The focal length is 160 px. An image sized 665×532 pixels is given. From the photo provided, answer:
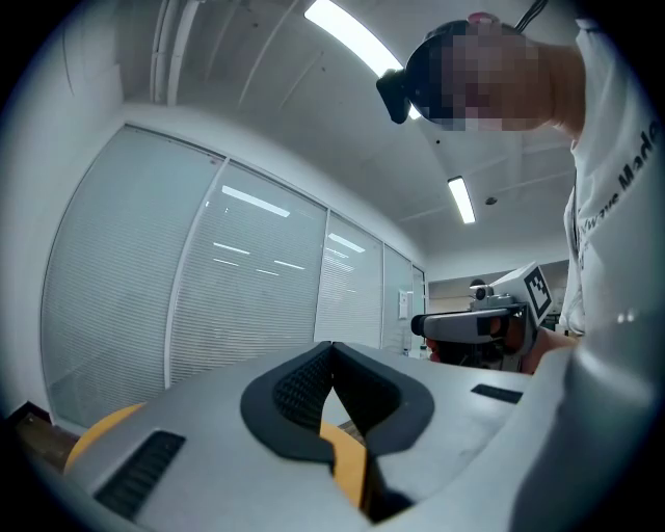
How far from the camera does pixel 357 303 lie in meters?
1.778

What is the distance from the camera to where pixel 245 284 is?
3.391ft

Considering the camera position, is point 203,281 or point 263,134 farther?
point 263,134

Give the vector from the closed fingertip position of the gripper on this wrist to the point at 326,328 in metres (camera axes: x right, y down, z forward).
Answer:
(-0.066, 0.556, 1.323)

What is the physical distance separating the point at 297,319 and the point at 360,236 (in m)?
1.286

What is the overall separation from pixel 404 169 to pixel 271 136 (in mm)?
2125

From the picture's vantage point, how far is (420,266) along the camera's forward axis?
10.760ft

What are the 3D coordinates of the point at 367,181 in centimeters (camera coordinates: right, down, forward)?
(56.8, -138.6, 237.8)

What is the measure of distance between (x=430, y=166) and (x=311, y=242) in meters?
2.426

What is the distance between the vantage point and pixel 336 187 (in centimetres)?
185.5

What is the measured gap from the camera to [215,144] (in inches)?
36.79

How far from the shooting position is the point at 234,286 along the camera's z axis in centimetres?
98.0

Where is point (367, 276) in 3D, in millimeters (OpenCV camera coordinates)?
(439, 151, 1965)

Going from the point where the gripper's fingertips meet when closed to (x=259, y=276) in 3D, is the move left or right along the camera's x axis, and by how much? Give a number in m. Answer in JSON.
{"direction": "left", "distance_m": 0.558}

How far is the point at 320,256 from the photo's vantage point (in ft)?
4.975

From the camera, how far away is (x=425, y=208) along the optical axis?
3.041 metres

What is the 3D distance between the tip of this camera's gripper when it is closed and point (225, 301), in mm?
1113

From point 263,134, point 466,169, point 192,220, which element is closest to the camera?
point 192,220

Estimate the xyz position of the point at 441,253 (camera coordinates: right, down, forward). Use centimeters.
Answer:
(271.5, -30.4, 348.2)

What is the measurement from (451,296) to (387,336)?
3100 millimetres

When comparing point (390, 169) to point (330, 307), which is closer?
point (330, 307)

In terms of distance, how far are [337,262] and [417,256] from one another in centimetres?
246.4

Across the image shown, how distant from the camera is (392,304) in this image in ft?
7.495

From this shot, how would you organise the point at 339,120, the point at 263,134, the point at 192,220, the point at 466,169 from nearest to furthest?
1. the point at 192,220
2. the point at 263,134
3. the point at 339,120
4. the point at 466,169

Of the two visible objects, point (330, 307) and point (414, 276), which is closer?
point (330, 307)

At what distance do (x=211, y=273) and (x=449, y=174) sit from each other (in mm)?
3628

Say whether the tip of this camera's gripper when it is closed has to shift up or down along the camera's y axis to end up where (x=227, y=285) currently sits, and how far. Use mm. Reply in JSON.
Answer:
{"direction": "down", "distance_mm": 84}
